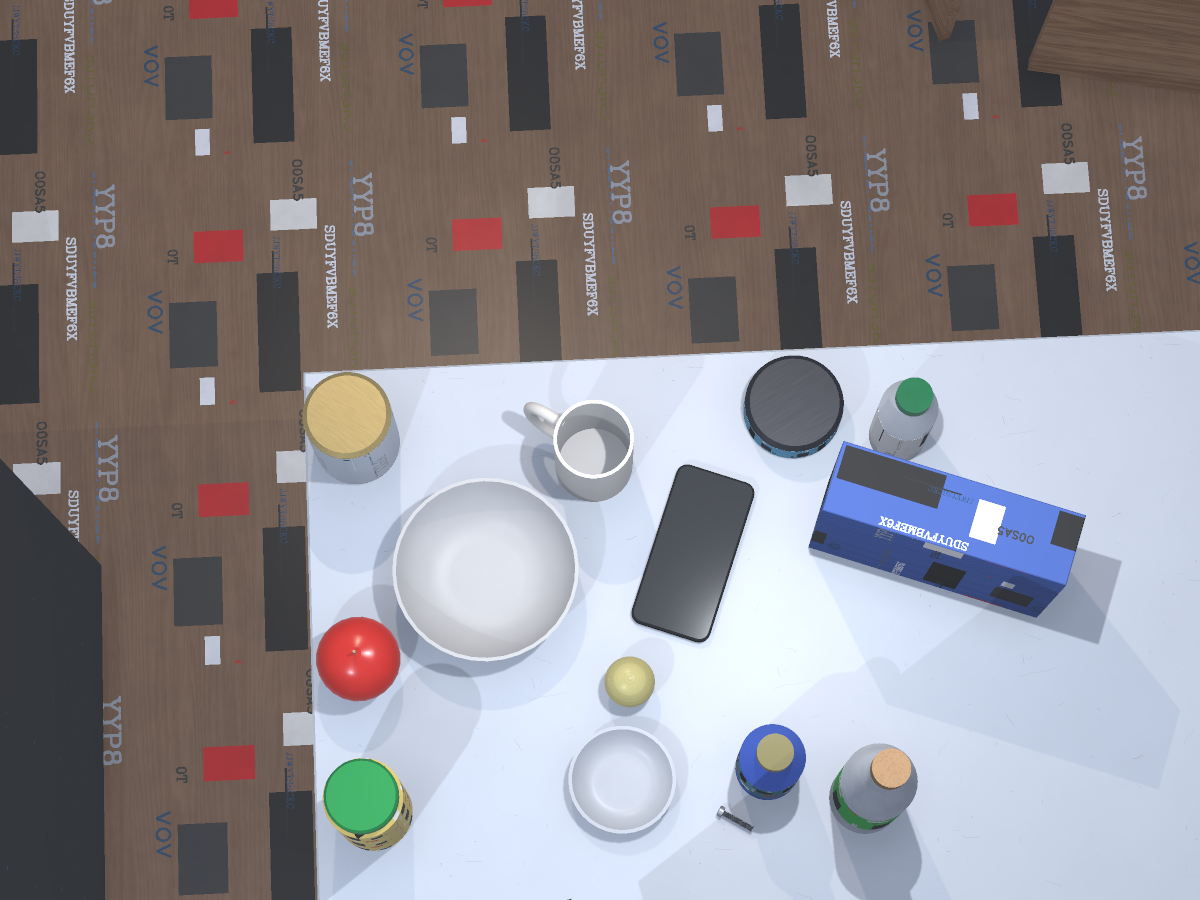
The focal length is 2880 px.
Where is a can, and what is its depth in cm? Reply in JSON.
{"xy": [351, 427], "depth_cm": 238.4}
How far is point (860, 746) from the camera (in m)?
2.436
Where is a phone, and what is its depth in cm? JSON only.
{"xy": [693, 553], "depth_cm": 246.4}
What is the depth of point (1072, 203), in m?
3.488
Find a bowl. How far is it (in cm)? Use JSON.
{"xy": [622, 779], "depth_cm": 242.6}
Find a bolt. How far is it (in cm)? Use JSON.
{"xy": [734, 818], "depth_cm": 241.6}
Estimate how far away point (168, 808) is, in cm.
332.9
